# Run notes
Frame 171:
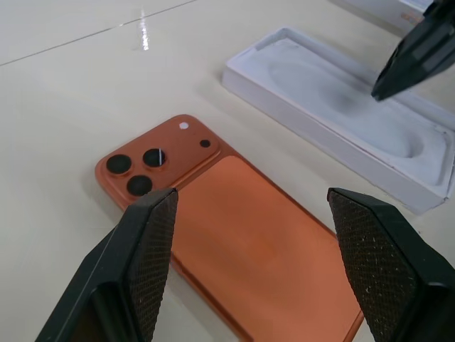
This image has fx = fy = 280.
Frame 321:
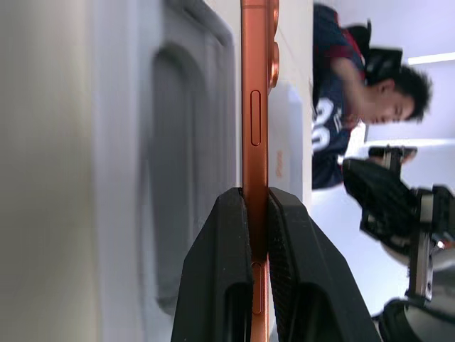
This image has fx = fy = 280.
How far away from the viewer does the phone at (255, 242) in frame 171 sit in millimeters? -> 147 mm.
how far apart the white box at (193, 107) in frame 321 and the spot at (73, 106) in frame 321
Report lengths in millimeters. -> 78 mm.
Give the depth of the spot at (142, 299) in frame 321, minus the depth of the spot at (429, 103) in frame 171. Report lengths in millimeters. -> -119 mm.
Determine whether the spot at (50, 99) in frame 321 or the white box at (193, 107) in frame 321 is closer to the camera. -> The spot at (50, 99) in frame 321.
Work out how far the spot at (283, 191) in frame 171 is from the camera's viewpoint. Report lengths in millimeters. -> 171 mm.
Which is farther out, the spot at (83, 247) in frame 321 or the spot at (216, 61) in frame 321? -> The spot at (216, 61) in frame 321.
